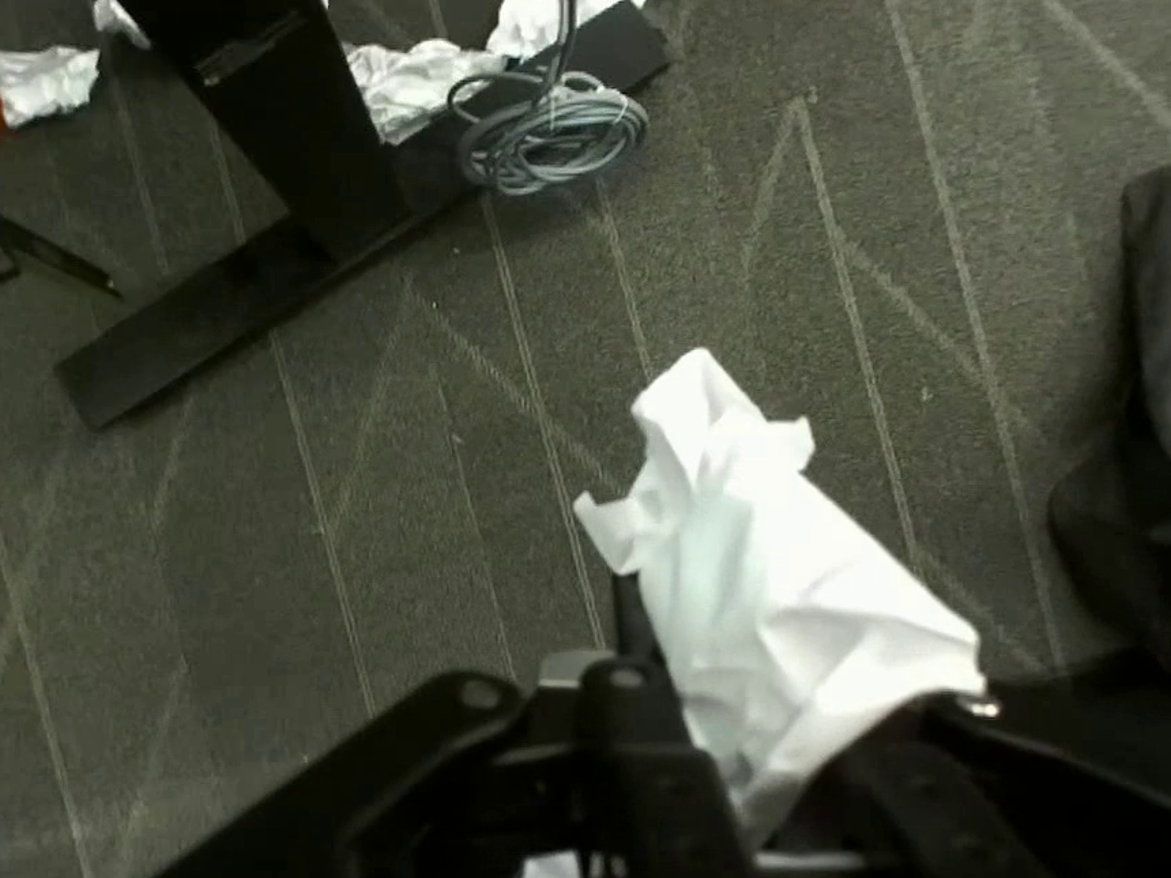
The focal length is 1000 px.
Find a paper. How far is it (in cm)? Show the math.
Location: (44, 79)
Endpoints: (10, 125), (25, 52)
Size in pixels = √((25 − 10)² + (125 − 52)²) = 75 px
Physical size ≈ 7.2 cm
Distance from the camera = focal length × physical size / size in pixels = 1000 × 7.2 / 75 = 96.0 cm
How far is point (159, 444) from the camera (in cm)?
97.3
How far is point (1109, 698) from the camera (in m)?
0.859
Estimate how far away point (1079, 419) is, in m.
0.928
